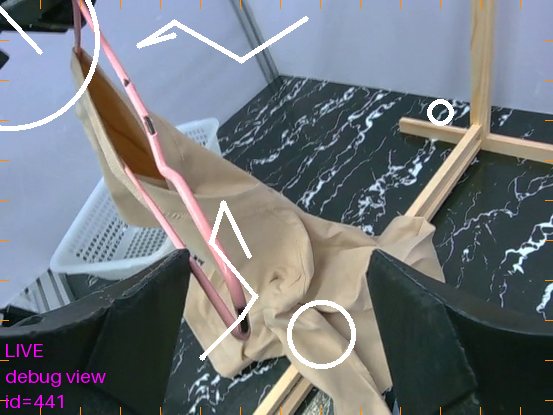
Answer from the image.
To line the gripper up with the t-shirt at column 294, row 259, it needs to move 0.017 m right.
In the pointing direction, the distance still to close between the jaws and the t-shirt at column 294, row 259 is 0.107 m.
